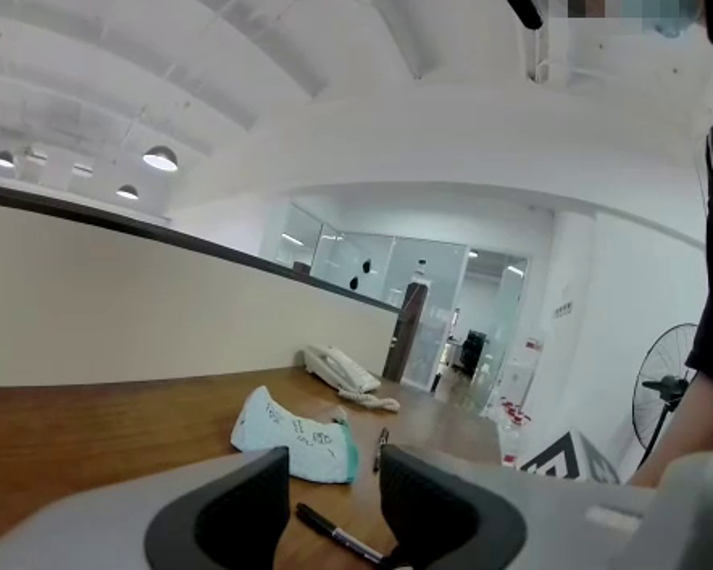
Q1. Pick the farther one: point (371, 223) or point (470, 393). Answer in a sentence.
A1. Point (371, 223), it's more distant.

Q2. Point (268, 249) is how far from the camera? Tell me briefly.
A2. Somewhere near 3.62 meters.

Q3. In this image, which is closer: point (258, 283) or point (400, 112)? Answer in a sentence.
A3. It's point (258, 283).

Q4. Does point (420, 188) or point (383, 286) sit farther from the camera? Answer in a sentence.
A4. Point (383, 286) is further away.

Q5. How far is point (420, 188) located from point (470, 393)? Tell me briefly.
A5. roughly 3.07 meters

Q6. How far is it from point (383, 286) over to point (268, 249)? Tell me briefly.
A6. Roughly 1.97 meters in a straight line.

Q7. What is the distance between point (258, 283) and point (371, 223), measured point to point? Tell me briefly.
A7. Looks like 4.07 meters.

